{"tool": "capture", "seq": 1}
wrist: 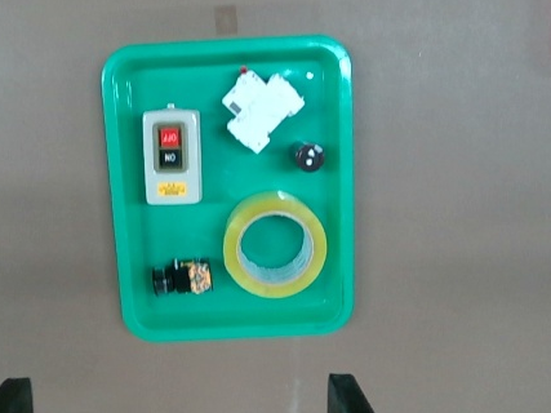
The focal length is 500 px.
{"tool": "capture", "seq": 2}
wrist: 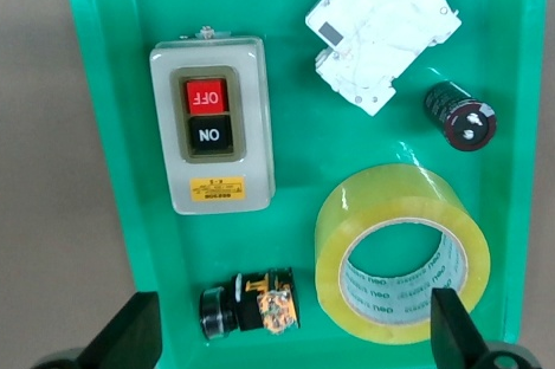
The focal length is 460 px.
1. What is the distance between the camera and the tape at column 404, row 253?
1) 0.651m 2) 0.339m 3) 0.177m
2)
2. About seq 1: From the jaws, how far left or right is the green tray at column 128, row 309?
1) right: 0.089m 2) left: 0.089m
2)
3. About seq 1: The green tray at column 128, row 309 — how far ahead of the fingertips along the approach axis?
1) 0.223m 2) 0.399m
2)
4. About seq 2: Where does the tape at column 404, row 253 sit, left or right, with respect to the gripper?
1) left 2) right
2)
